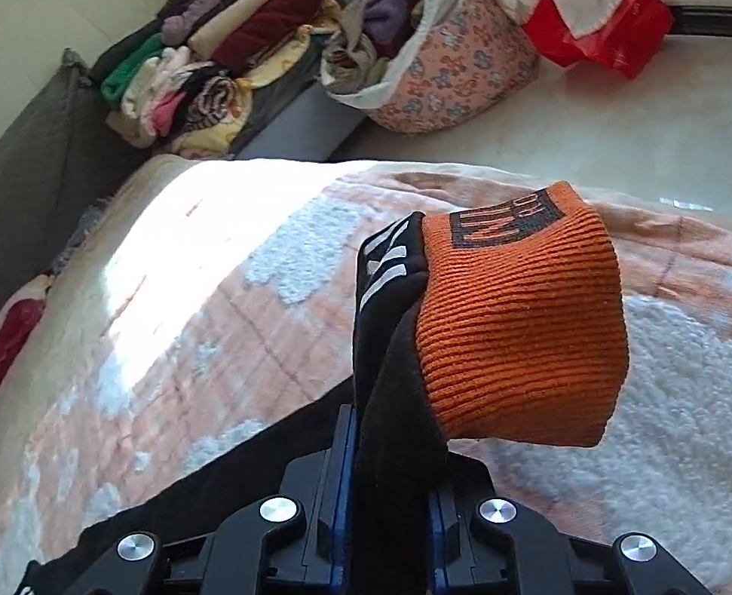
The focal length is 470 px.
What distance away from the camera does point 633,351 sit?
144 millimetres

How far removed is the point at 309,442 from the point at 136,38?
1.724 meters

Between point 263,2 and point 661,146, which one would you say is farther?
point 263,2

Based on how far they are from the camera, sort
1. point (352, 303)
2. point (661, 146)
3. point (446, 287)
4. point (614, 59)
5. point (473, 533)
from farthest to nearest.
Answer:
point (614, 59) > point (661, 146) > point (352, 303) > point (446, 287) > point (473, 533)

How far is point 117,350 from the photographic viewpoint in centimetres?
48.5

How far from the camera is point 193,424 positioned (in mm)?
287

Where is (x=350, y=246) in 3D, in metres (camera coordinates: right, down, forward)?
(-0.009, -0.032, 0.289)

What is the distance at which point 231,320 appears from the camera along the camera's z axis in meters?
0.334

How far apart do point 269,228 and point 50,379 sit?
1.907ft

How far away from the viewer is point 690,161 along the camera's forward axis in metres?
0.731

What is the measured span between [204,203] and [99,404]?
0.302 metres

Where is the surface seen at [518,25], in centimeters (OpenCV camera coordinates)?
(43.6, -80.0, 113.7)

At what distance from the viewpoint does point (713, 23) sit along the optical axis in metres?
0.811

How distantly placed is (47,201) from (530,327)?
6.732 feet

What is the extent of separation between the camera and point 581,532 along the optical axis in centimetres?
11.9

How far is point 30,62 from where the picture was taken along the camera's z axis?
1.526m

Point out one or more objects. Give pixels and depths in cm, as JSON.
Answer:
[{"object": "red bag", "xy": [615, 26], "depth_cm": 86.7}, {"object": "orange ribbed cuff", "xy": [522, 340], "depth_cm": 8.8}, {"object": "floral basket", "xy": [451, 53], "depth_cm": 109.6}]
